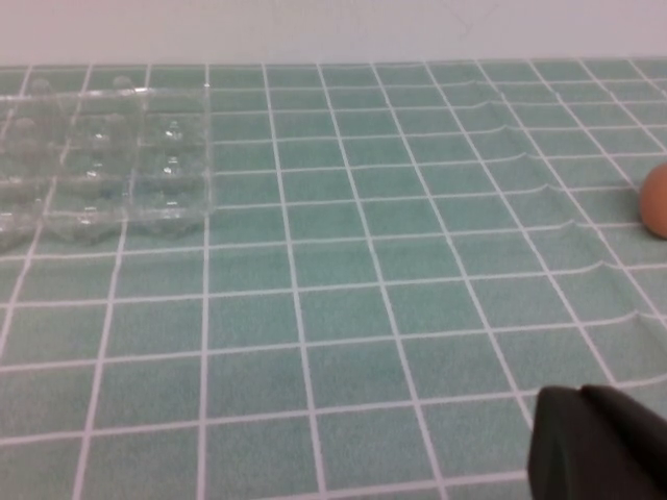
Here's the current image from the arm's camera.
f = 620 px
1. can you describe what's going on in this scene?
a clear plastic tray with rounded hollows sits at the upper left of a green cloth with a white grid pattern, and a brown, rounded object is partly in view at the right edge. a dark gripper part pokes in at the bottom right corner, and most of the cloth between them is empty.
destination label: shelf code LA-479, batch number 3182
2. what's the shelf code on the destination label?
the shelf code is LA-479.
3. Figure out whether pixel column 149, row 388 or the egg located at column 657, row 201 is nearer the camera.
Pixel column 149, row 388.
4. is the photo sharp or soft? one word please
soft
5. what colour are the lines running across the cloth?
the lines on the cloth are white.
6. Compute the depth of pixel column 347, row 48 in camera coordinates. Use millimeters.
522 mm.
